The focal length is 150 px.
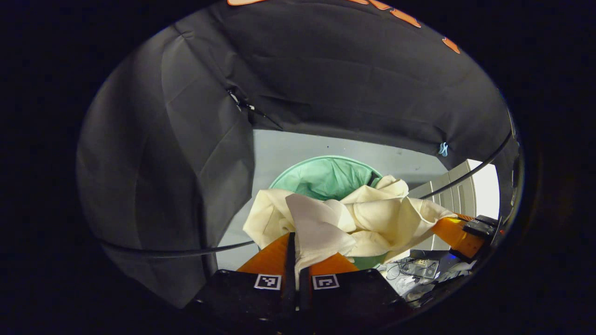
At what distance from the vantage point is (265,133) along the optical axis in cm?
106.9

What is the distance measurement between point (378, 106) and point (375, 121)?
0.147 m

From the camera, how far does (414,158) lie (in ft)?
3.167

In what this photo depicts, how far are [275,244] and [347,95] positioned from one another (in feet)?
2.584

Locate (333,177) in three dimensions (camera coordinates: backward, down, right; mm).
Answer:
(-533, 30, 129)

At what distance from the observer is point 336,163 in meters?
0.473

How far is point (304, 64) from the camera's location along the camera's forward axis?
0.494 m

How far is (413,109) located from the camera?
0.604 metres

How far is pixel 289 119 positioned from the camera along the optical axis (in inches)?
35.44

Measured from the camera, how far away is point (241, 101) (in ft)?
2.468

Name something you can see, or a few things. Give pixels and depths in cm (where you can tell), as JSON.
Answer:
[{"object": "green laundry hamper", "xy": [325, 179], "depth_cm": 55.1}, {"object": "cream garment", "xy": [353, 218]}]

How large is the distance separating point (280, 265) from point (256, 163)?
38.47 inches

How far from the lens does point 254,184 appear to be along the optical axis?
971 millimetres

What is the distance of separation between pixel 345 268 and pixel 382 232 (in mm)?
159

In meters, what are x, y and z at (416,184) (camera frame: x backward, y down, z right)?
(-0.904, 0.127, 0.935)

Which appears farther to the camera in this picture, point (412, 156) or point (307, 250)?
point (412, 156)

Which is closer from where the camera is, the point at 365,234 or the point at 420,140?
the point at 365,234
